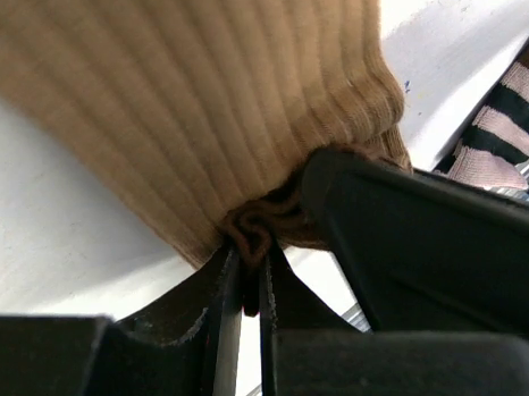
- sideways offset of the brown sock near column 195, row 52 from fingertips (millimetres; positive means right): -10
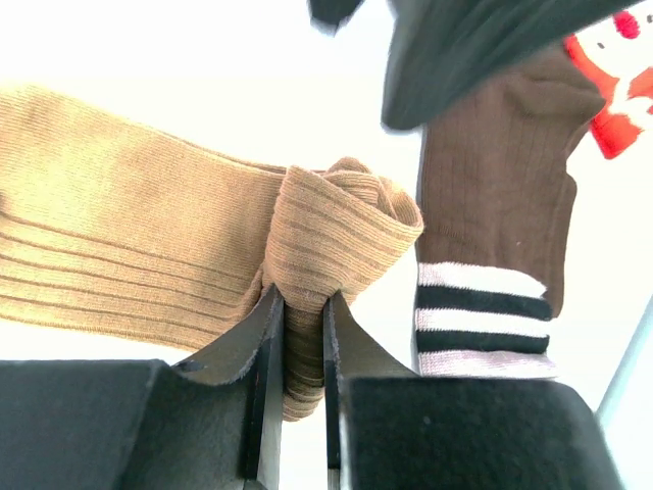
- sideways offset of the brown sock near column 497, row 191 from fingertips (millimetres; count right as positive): 86
